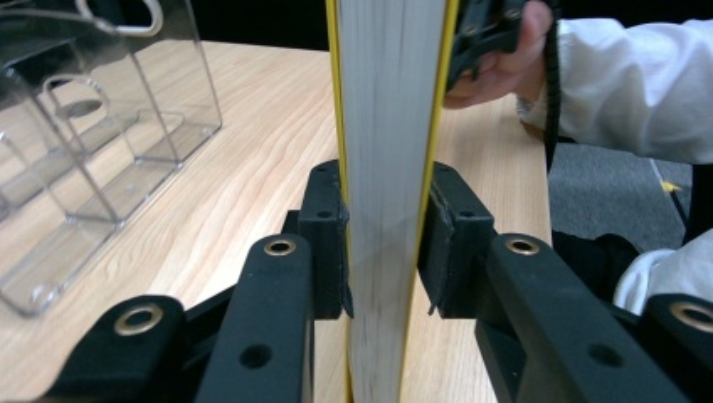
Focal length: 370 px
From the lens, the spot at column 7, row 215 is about 28.8 cm away.
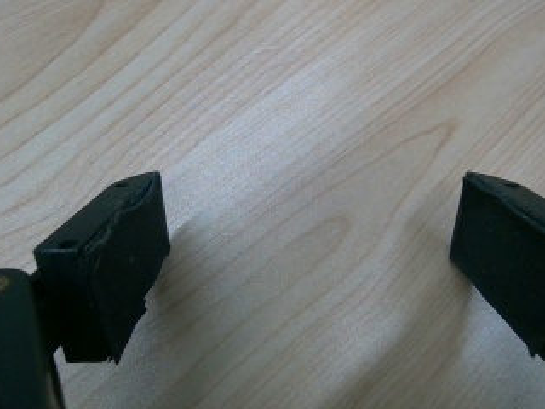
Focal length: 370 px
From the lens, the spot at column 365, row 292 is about 9.7 cm away.
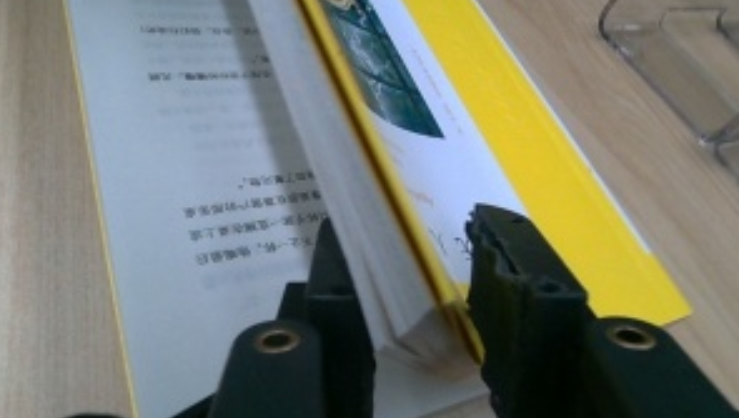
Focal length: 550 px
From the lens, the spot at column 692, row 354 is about 16.4 cm away.
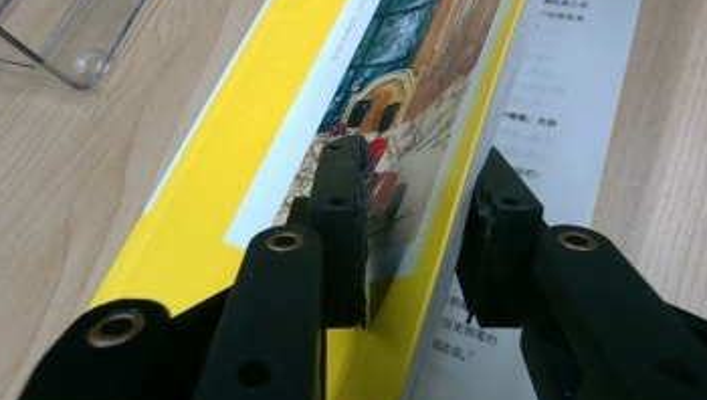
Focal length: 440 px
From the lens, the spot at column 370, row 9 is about 16.8 cm away.
